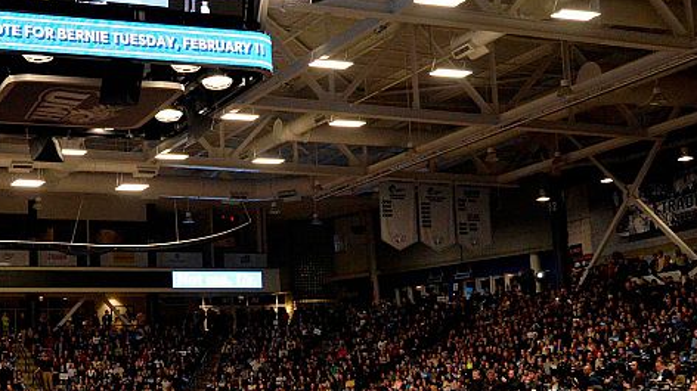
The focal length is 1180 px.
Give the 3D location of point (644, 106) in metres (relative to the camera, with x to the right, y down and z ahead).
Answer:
(6.47, -1.95, 26.74)

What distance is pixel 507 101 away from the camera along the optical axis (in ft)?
91.5

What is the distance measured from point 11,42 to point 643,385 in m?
16.0

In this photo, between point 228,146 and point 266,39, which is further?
point 228,146

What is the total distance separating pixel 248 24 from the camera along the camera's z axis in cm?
806

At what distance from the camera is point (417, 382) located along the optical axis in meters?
29.7

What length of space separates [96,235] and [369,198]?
942 centimetres

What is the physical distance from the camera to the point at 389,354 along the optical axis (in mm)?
34739

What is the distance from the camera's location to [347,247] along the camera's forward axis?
1746 inches

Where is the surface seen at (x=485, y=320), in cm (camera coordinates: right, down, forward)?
(376, 348, 3331)

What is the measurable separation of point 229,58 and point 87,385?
100 ft

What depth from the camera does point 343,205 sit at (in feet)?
135

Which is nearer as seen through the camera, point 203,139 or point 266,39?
point 266,39

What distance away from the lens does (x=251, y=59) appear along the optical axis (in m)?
8.02

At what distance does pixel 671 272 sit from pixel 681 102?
21.1 ft

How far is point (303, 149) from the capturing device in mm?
32114

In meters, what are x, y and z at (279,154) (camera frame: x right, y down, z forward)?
(-1.86, -1.12, 32.06)

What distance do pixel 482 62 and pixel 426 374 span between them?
32.0ft

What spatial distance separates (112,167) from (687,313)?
12.9m

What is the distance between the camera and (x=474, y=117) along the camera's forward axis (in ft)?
76.0

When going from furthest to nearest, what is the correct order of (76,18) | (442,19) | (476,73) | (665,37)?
(476,73)
(665,37)
(442,19)
(76,18)

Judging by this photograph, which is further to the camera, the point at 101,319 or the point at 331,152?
the point at 101,319

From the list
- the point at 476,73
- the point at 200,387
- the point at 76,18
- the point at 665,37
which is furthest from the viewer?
the point at 200,387
